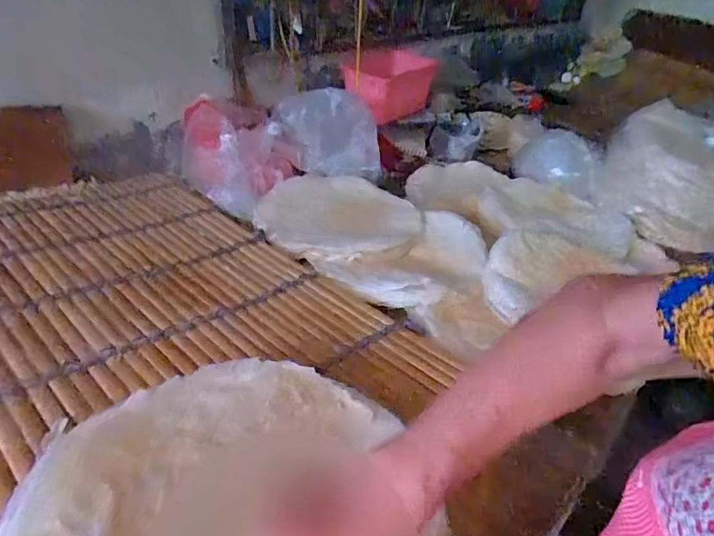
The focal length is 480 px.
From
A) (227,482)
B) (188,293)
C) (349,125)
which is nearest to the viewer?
(227,482)

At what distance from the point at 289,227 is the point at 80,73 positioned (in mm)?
585

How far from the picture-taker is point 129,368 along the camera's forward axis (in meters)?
0.621

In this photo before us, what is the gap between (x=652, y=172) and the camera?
1.316 m

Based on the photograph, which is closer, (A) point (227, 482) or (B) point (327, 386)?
(A) point (227, 482)

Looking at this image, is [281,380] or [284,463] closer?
[284,463]

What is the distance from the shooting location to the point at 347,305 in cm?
83.7

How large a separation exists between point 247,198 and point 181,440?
697mm

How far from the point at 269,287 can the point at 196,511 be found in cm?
45.5

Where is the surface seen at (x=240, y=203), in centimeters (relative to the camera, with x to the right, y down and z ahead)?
(-27.1, -15.0, 111.0)

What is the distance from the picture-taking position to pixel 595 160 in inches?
54.72

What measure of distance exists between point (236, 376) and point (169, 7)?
0.932 metres

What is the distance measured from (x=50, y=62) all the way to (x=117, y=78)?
131 millimetres

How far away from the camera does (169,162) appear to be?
48.43 inches

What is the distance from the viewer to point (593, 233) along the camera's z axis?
1.289 metres

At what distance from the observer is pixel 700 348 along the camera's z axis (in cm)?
25.5

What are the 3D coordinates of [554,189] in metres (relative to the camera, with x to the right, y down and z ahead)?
(0.580, -0.231, 1.399)

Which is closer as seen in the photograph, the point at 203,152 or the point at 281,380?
the point at 281,380

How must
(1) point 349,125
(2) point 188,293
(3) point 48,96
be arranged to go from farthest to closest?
(1) point 349,125
(3) point 48,96
(2) point 188,293

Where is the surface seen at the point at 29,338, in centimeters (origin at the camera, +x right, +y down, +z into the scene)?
(-43.9, 9.5, 64.1)

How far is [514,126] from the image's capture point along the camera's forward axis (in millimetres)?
1652

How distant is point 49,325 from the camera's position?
669mm

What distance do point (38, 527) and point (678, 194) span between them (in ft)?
4.649
